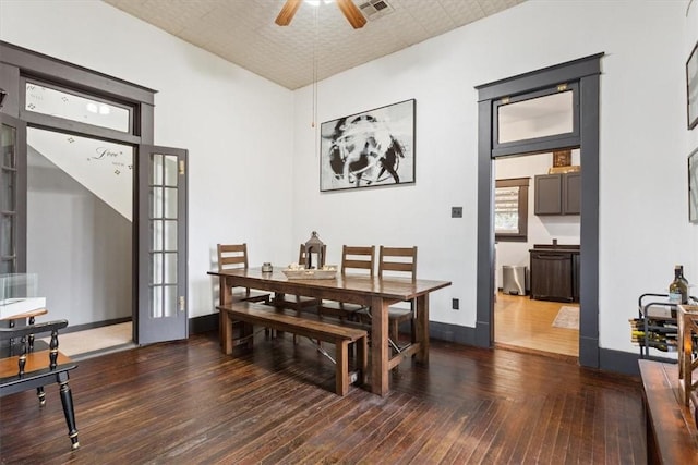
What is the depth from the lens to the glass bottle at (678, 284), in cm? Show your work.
Edge pixels: (678, 264), (678, 303)
Actual size parallel to the image plane ≈ 26.6 cm
Apparent size = 303 - 264 = 39 px
Focal length ≈ 350 px
Distance from the camera = focal length · actual size / apparent size = 350 · 26.6 / 39 = 238.7 cm
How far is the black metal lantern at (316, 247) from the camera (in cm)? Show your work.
Edge pixels: (314, 230), (315, 268)
Actual size parallel to the image plane ≈ 35.8 cm
Apparent size = √((315 - 314)² + (268 - 230)²) = 38 px
Distance from the camera = focal length · actual size / apparent size = 350 · 35.8 / 38 = 329.7 cm
